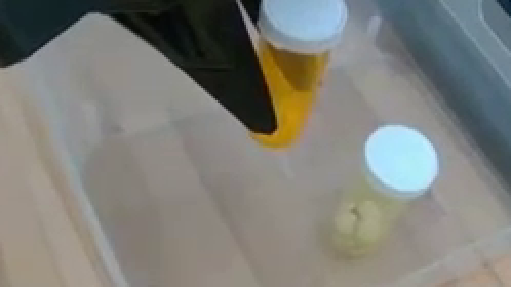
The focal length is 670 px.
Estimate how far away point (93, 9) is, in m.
0.151
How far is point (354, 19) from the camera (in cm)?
34.7
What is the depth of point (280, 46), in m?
0.204
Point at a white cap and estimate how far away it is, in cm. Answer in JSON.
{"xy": [300, 15], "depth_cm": 20.5}
